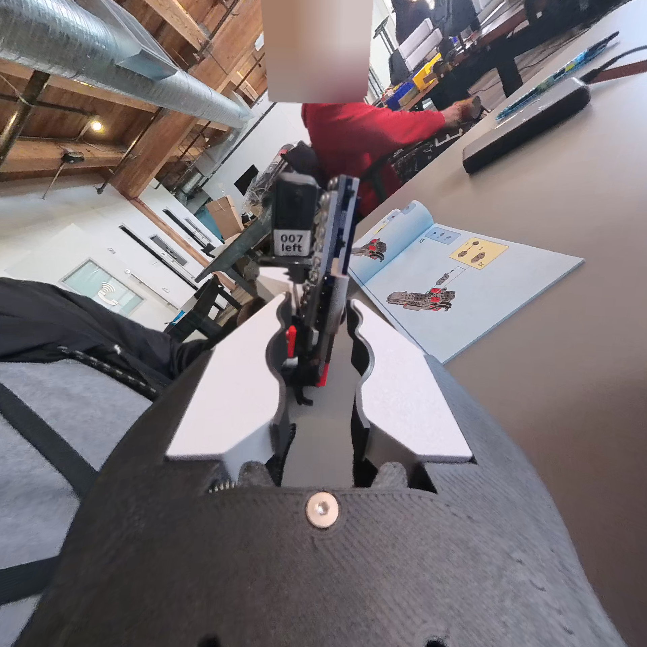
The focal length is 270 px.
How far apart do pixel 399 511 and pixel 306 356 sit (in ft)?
0.359

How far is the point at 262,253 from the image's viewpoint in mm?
2842

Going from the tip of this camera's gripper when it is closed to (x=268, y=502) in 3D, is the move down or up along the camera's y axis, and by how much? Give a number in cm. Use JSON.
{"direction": "down", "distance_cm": 4.9}

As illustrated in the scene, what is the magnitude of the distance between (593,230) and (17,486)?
17.62 inches

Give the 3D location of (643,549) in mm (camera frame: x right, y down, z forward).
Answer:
(115, 81, 97)

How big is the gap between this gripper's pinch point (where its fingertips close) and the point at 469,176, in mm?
363

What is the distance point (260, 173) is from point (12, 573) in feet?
6.265

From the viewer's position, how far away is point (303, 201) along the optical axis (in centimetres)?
27.1

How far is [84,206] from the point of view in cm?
442.8

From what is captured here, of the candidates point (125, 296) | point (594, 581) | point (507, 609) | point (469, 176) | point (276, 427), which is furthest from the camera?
point (125, 296)

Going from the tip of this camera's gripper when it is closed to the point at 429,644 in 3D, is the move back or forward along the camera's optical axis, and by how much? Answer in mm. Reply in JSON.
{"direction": "back", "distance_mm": 114}

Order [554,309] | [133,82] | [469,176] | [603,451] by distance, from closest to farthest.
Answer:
[603,451] → [554,309] → [469,176] → [133,82]

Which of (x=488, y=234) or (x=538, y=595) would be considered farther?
(x=488, y=234)

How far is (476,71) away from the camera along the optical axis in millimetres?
1275

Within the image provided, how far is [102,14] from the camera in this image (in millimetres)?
2066

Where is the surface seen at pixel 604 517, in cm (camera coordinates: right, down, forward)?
(11.2, 7.7, 10.8)

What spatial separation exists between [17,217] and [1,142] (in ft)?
4.518

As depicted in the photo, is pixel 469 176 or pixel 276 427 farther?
pixel 469 176

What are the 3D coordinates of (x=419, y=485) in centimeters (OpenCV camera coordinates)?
(2.3, 3.9, 6.5)

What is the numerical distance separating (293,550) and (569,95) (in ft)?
1.548

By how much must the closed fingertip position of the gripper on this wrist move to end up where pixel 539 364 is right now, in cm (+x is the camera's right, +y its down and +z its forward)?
(13.0, 3.9, 0.8)

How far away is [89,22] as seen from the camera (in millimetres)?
1912

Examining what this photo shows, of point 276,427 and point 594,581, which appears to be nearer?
point 276,427

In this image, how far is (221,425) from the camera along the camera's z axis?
0.069 metres

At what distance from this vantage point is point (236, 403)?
2.96 inches

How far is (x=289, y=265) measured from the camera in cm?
26.1

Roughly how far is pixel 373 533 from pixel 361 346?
0.202ft
